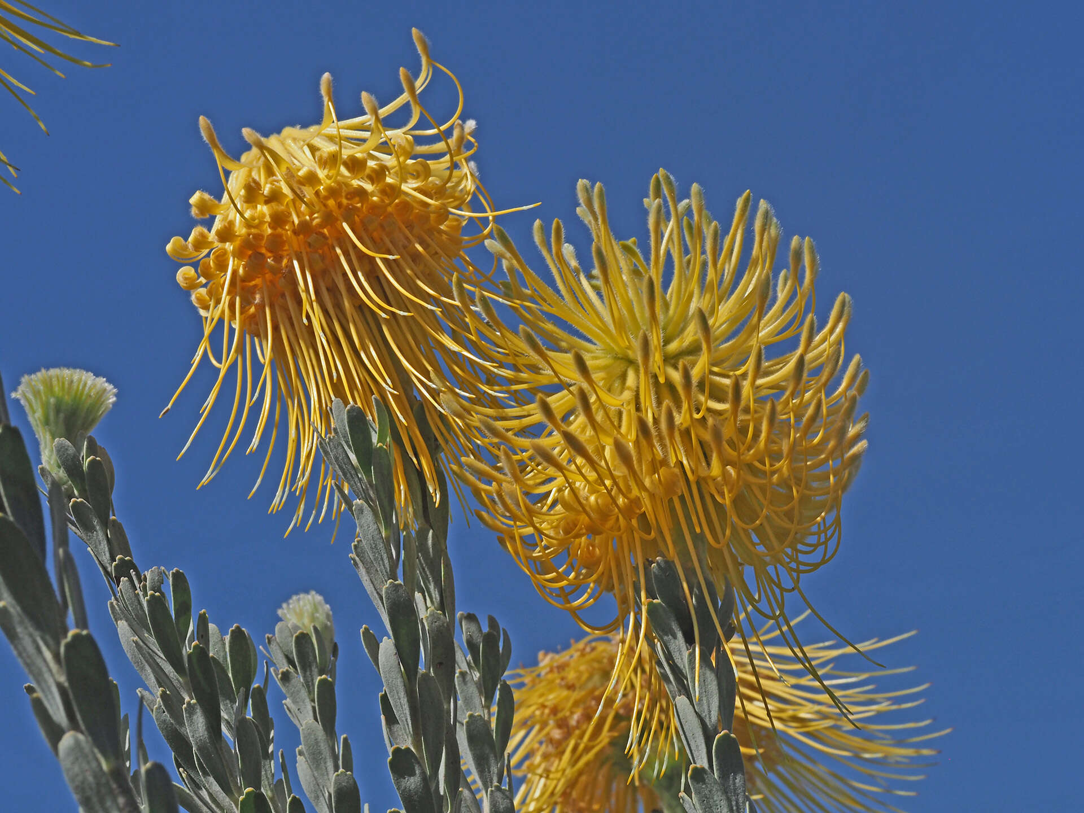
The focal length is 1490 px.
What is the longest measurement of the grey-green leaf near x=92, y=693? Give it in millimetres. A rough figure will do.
24 mm
